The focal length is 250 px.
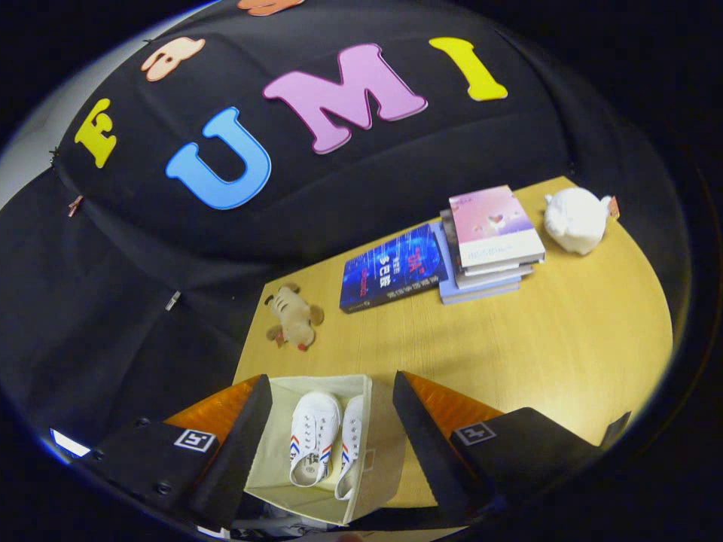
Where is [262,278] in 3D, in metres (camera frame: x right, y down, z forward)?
(-0.426, 0.033, 1.005)

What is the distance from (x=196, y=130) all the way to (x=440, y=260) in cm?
79.2

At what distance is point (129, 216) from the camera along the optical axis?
0.686m

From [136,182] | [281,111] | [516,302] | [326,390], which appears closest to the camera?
[326,390]

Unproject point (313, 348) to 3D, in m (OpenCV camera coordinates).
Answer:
(-0.120, 0.228, 0.598)

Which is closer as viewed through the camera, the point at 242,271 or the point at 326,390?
the point at 326,390

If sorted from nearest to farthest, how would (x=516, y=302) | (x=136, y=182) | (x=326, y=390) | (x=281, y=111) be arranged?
1. (x=326, y=390)
2. (x=516, y=302)
3. (x=281, y=111)
4. (x=136, y=182)

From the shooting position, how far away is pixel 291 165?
2.036ft

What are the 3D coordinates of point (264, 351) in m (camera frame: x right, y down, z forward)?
(-0.293, 0.286, 0.678)

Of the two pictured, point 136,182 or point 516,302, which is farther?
point 136,182

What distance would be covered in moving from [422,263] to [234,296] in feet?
3.034

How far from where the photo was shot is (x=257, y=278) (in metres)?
1.004

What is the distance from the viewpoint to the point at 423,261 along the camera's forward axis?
0.529m

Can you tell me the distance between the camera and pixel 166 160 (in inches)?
21.57

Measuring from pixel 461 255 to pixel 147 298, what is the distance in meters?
1.190

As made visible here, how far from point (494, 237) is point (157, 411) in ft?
4.151

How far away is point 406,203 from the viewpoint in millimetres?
720

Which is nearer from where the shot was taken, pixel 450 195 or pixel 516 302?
pixel 516 302

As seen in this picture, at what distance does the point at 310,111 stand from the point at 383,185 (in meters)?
0.318

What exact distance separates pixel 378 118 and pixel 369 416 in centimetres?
70.3

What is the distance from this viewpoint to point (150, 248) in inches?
32.30

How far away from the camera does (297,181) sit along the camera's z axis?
66.5cm

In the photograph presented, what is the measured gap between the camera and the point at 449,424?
8.2 cm
